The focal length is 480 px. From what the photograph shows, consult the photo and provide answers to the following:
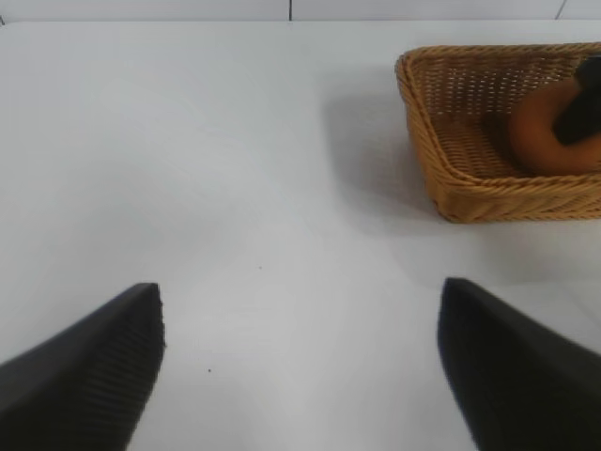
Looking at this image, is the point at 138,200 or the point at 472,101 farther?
the point at 472,101

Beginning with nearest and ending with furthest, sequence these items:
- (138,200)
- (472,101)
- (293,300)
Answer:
1. (293,300)
2. (138,200)
3. (472,101)

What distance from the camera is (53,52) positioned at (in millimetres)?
610

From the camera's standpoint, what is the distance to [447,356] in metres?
0.119

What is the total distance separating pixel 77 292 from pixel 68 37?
1.270ft

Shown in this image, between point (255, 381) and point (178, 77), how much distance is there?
386 mm

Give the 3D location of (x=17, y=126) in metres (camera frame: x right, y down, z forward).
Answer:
(-0.310, -0.093, 0.525)

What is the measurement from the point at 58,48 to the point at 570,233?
0.626 m

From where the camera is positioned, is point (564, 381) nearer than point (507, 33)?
Yes

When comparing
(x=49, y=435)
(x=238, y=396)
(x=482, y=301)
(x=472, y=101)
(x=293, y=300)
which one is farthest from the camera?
(x=472, y=101)

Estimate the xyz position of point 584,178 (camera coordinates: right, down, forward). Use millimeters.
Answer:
(218, -27, 383)

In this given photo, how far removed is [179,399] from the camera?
0.355 m

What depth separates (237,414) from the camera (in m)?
0.351

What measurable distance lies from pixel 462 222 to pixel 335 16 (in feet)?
1.256

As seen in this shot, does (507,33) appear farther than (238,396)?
Yes

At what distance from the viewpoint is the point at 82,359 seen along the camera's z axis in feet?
0.271

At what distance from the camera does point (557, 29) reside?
705 mm

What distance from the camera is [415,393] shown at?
36.7 centimetres

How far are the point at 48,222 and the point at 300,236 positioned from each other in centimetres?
23.2

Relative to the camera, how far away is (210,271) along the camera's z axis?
424 millimetres

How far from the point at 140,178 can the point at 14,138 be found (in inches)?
5.85

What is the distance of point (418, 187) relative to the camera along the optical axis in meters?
0.499

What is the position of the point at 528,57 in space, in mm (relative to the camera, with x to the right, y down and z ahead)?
(229, -160, 505)
